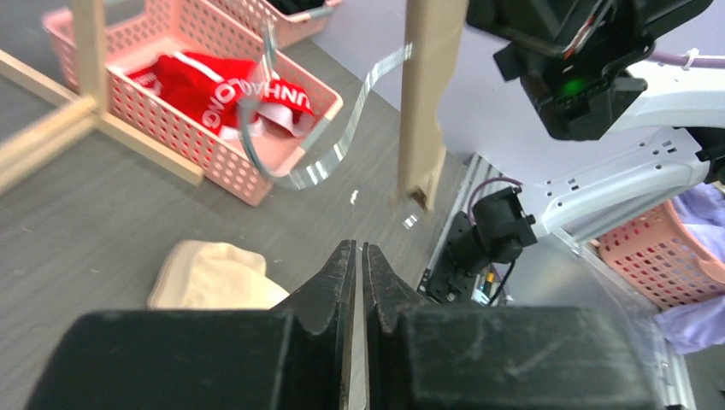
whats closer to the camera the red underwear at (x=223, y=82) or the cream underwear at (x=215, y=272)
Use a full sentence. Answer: Checking the red underwear at (x=223, y=82) against the cream underwear at (x=215, y=272), the one with less depth is the cream underwear.
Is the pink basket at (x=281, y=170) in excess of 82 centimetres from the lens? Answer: no
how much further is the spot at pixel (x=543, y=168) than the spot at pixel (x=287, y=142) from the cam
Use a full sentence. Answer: The depth offset of the spot at pixel (x=543, y=168) relative to the spot at pixel (x=287, y=142) is 21.4 centimetres.
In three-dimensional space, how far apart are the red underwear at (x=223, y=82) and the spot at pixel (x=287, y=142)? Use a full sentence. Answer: The Euclidean distance from the red underwear at (x=223, y=82) to the spot at pixel (x=287, y=142) measures 13.3 centimetres.
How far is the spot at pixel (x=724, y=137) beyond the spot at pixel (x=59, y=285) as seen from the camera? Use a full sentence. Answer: Relative to the camera, the spot at pixel (x=724, y=137) is deeper than the spot at pixel (x=59, y=285) by 6.1 centimetres.
